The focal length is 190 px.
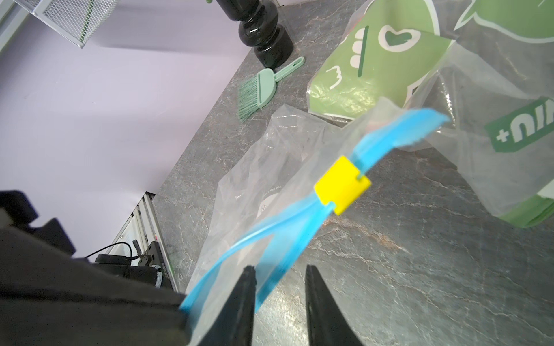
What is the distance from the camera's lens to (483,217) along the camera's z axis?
0.188m

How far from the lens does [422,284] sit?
19.3 cm

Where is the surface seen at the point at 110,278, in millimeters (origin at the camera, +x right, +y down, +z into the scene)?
(-62, 38, 72)

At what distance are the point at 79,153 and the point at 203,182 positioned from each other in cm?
33.1

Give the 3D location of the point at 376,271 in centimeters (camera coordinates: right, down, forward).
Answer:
(11.0, 10.8, 21.8)

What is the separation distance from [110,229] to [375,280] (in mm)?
745

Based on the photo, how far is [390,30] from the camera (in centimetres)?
22.2

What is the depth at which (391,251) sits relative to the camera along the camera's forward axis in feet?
0.713

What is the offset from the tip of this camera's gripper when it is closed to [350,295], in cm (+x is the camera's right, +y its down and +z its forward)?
(8.2, 8.6, 12.7)

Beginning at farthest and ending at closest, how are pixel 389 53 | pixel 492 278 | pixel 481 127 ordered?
1. pixel 389 53
2. pixel 492 278
3. pixel 481 127

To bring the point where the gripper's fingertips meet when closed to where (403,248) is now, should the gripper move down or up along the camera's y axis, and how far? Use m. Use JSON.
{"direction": "down", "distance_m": 0.031}

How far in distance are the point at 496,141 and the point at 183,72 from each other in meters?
0.652

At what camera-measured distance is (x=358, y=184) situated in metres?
0.079

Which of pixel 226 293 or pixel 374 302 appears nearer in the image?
pixel 226 293

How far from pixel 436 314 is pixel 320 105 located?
23.8cm

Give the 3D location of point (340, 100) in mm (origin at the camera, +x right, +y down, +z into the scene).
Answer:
(77, -79, 243)

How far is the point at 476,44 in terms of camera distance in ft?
0.575

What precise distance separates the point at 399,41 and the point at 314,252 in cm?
25.7

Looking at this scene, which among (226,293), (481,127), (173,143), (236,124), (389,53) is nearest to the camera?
(226,293)

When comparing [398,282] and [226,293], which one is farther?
[398,282]

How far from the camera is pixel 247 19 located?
0.415 metres

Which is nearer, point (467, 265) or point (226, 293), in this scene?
point (226, 293)

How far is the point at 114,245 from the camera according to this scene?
1.970 feet

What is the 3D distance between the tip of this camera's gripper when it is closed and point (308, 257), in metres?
0.187

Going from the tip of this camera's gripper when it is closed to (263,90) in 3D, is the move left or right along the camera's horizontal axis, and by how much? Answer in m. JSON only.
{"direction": "left", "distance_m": 0.039}

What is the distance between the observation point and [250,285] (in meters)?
0.080

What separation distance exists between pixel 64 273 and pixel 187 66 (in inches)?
24.30
